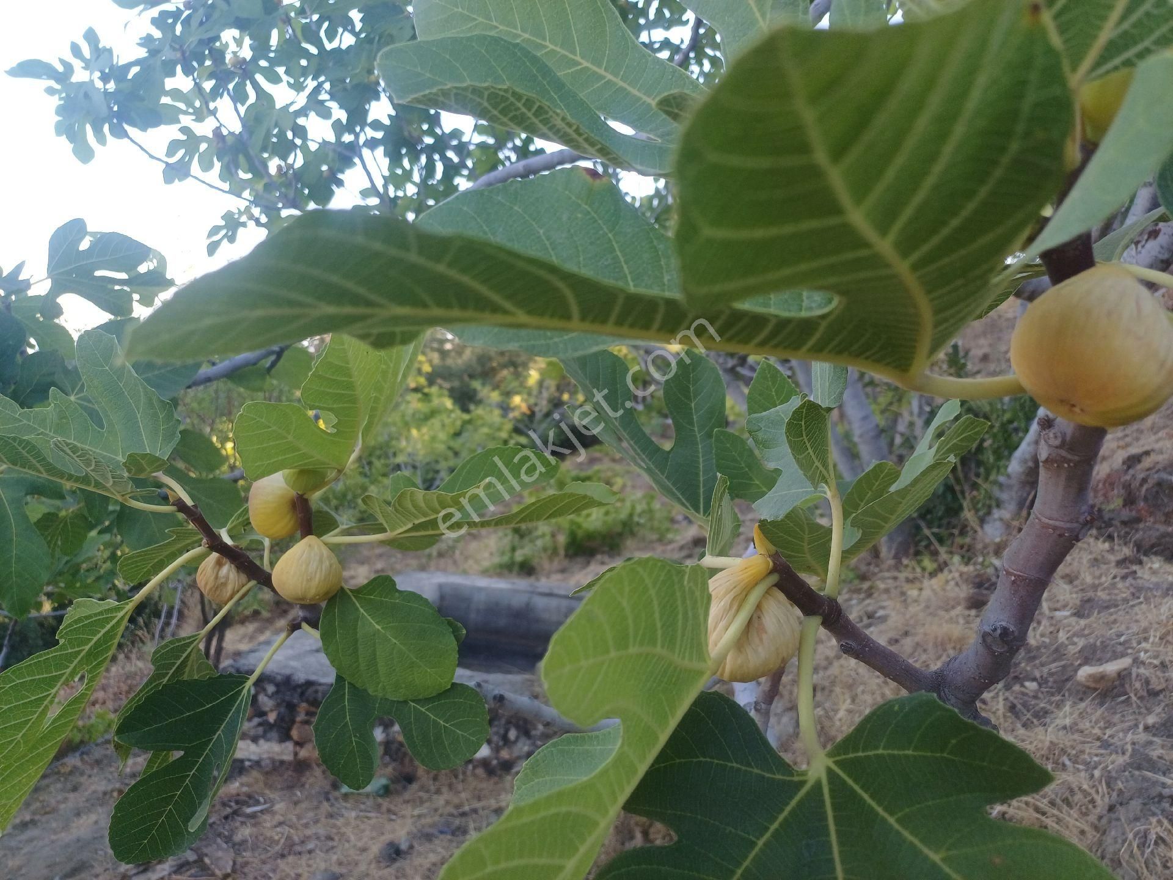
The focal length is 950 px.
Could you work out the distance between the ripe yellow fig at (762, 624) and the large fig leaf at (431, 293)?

0.20 m

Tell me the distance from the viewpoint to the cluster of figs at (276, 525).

0.52 m

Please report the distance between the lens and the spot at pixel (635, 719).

0.28 m

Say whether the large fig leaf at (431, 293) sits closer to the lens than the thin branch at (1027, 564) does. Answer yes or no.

yes

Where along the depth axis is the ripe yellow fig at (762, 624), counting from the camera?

0.34 m

